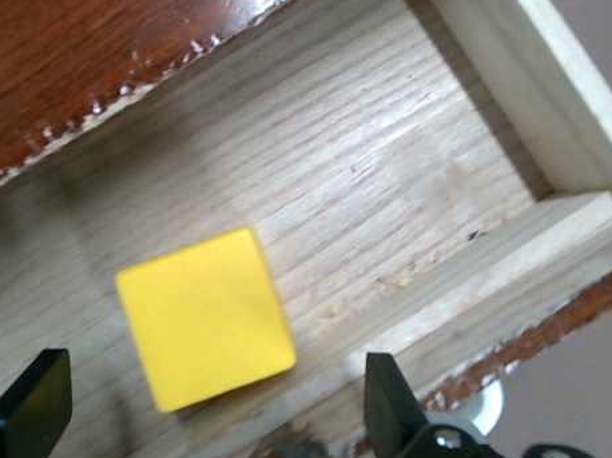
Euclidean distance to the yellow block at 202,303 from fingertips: 0.8 inches
